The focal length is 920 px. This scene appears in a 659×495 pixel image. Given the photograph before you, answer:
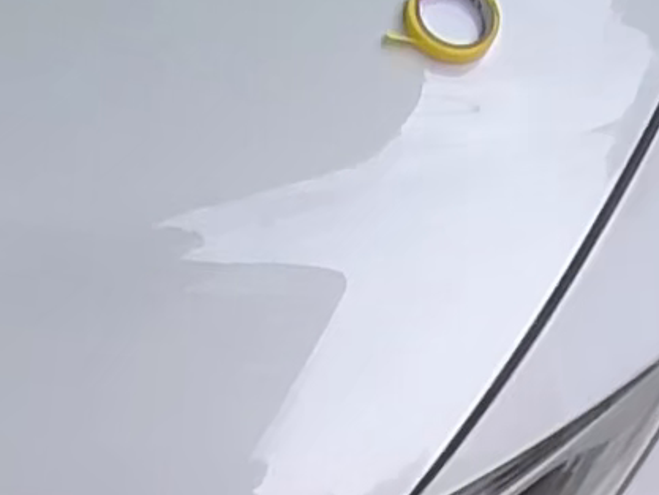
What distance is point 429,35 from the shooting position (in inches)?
18.81

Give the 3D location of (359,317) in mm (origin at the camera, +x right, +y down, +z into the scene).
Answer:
(26, 60, 797)

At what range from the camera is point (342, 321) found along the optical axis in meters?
0.798

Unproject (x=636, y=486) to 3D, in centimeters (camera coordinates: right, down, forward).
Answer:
(18.4, 14.3, 53.8)

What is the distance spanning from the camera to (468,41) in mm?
481

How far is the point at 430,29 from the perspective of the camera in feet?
1.567

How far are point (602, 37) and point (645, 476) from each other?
0.444 metres

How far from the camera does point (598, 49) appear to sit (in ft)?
2.685

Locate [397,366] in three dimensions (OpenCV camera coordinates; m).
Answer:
(0.059, 0.103, 0.797)

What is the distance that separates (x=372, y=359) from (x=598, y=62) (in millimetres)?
332

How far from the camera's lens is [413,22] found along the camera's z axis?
0.480 m

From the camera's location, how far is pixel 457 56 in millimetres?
482

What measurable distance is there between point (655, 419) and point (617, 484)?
44 millimetres

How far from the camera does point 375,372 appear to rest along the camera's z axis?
797 mm

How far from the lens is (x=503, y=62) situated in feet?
2.743
